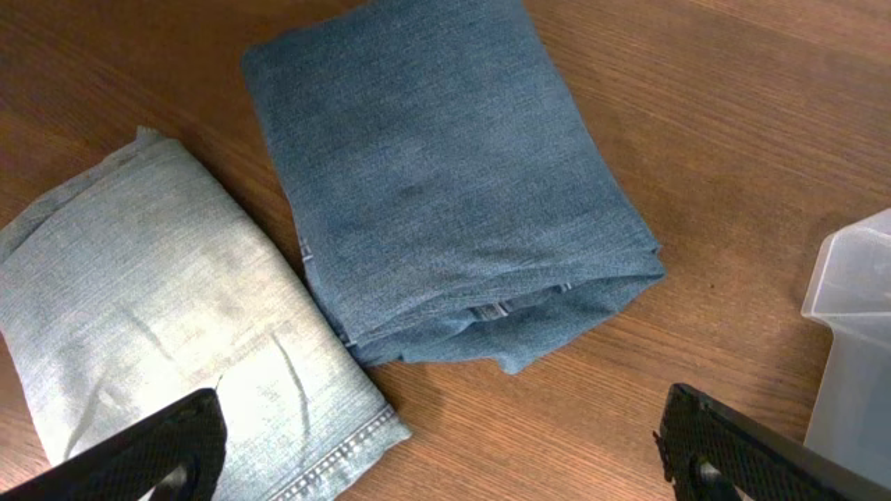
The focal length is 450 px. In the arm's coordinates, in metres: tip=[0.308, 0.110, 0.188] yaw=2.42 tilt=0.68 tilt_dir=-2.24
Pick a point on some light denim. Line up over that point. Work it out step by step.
Light denim: at (159, 308)
Going straight down, the gripper lands at: (455, 374)
Gap right in the image ≈ -0.171 m
Gap up in the image ≈ 0.036 m
Image right, in the arm's axes = (cos(yaw), sin(yaw)) = (cos(2.42), sin(2.42)) = (-0.751, 0.661)
Image up, in the arm's axes = (-sin(yaw), cos(yaw)) = (-0.661, -0.751)
Move = gap right × image right + gap up × image up = -0.171 × (-0.751, 0.661) + 0.036 × (-0.661, -0.751) = (0.105, -0.140) m
New position = tip + move = (0.308, 0.110) + (0.105, -0.140) = (0.413, -0.030) m
Length of the move = √(0.105² + (-0.140)²) = 0.175 m
Already lined up (within 0.02 m)? 0.175 ≥ 0.02, so no
